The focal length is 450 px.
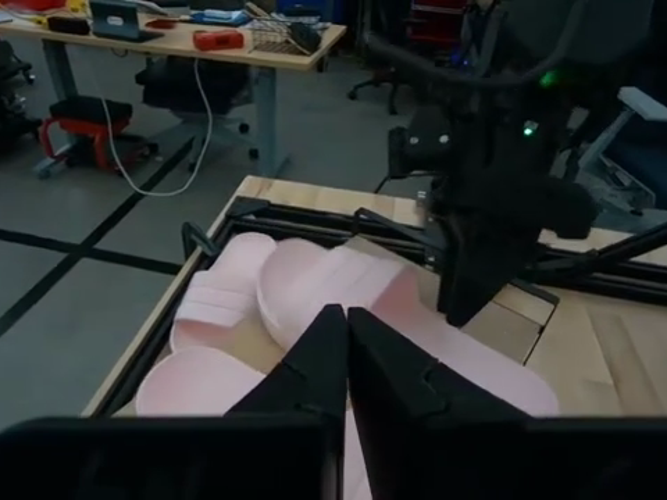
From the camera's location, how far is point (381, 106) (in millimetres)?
3537

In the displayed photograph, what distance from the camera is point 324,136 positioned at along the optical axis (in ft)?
9.87

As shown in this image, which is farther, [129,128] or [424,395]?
[129,128]

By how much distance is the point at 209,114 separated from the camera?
7.733 feet

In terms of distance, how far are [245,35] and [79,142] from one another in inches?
50.46

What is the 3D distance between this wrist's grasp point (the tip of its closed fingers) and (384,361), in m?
0.03

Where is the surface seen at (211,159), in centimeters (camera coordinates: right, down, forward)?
(-74.3, -55.4, 270.2)

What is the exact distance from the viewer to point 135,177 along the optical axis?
248.8 cm

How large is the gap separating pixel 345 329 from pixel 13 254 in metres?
2.33

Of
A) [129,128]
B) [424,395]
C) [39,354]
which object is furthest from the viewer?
[129,128]

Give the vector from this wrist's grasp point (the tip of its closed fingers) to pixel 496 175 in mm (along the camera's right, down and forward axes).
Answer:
(92, -64, 161)

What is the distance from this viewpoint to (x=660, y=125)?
6.296 feet

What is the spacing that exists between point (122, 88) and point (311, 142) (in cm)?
119.5

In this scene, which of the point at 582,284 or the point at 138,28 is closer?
the point at 582,284

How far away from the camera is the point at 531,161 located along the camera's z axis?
0.882ft

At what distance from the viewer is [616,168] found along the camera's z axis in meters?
1.99

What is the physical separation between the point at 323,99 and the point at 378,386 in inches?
144.96

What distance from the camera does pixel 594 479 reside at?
3.7 centimetres

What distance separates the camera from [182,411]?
0.27m

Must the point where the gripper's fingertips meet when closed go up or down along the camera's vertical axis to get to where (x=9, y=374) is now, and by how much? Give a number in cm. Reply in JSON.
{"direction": "down", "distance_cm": 40.4}

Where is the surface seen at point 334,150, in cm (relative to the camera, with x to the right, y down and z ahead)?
(0.0, -62.6, 285.0)

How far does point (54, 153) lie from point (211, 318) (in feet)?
8.34

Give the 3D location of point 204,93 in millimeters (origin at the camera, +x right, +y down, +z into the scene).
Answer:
(-666, -809, 2290)

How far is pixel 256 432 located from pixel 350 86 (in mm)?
4044

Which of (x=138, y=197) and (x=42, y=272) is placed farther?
(x=138, y=197)

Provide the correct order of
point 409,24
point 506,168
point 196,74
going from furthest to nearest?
point 409,24
point 196,74
point 506,168

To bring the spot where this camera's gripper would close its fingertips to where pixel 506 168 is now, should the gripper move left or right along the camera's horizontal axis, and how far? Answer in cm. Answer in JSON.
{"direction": "right", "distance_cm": 9.8}
